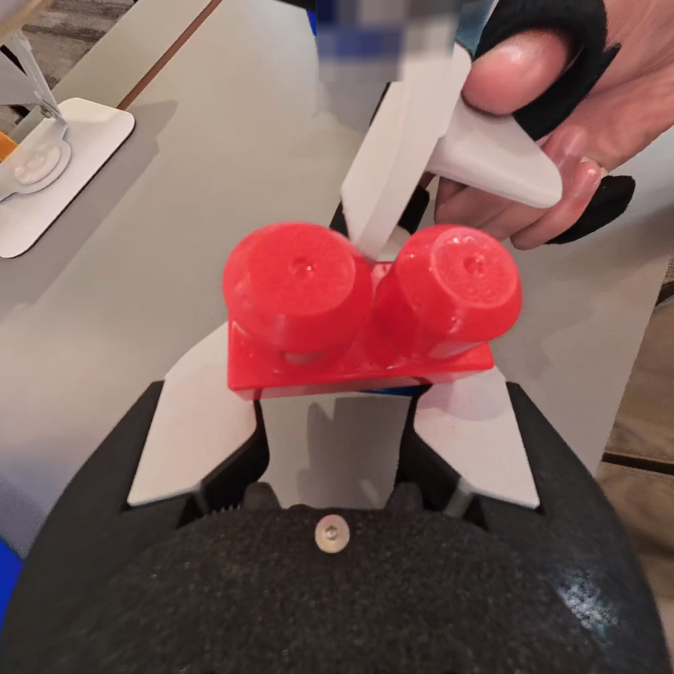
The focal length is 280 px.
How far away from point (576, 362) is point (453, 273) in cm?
18.0

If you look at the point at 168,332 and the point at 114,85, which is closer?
the point at 168,332

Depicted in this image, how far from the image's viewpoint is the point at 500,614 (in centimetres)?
4.1

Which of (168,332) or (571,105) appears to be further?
(168,332)

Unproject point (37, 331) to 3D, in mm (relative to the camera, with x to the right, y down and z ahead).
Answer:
(-292, -6, 276)

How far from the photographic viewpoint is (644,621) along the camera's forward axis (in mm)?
43

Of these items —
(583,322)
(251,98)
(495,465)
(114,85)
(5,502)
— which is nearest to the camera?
(495,465)

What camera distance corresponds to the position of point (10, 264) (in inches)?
12.42

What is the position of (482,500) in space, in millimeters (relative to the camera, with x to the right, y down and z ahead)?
(30, 34, 58)

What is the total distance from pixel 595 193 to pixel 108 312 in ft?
1.19

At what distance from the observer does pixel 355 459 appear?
18.5 cm

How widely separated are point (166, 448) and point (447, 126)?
0.10 metres

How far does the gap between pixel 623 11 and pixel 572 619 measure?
0.510 ft

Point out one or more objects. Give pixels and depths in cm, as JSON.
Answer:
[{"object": "grey table", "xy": [218, 153], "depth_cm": 30.6}, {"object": "red two-stud plate", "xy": [359, 350], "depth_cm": 6.9}]

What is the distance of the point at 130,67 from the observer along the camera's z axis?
0.40 m

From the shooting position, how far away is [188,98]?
349 millimetres

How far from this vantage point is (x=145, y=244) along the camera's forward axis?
28.4cm

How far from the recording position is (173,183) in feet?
1.00
